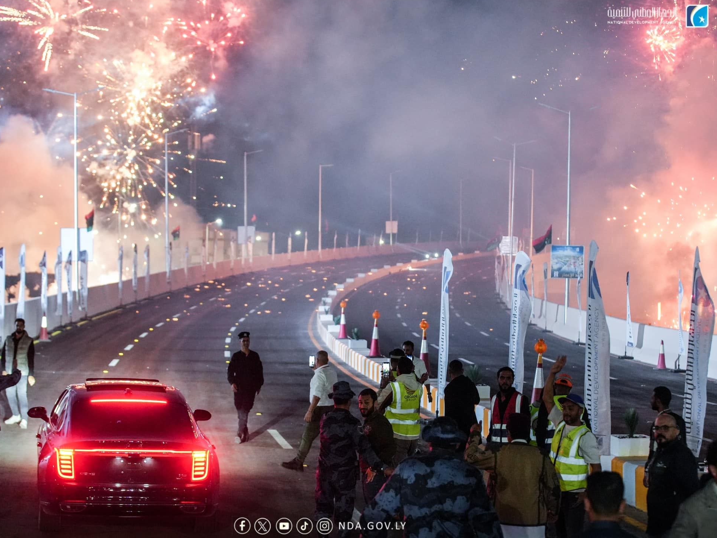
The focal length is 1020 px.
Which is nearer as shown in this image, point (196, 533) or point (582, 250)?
point (196, 533)

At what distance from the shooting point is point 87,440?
9.18 m

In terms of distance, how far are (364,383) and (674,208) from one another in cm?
5993

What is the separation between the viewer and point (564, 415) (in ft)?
25.8

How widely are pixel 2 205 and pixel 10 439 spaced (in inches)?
2706

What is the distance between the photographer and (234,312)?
43428mm

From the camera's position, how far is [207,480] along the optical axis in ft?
30.6

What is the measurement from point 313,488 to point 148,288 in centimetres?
3811

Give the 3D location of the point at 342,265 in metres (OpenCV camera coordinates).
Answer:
(-1.25, -0.26, 78.68)

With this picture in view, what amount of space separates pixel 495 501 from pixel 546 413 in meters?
2.56

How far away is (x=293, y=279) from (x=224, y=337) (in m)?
29.7

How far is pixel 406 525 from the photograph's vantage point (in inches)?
223

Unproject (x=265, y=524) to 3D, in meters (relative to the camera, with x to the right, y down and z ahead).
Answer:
(-0.93, 2.56, 10.23)

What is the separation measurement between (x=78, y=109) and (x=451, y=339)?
2002 inches

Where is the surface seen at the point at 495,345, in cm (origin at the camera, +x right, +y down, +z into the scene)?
(480, 269, 3585)

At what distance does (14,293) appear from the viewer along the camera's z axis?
7531cm

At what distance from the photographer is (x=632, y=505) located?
11709mm

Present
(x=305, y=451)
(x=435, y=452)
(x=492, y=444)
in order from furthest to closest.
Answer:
(x=305, y=451), (x=492, y=444), (x=435, y=452)

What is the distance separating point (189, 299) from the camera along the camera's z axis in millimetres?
48688

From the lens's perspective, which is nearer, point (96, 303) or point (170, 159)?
point (96, 303)

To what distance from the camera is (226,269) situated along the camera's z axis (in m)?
64.3

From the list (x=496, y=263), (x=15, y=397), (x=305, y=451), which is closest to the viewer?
(x=305, y=451)

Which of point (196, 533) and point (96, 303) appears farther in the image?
point (96, 303)
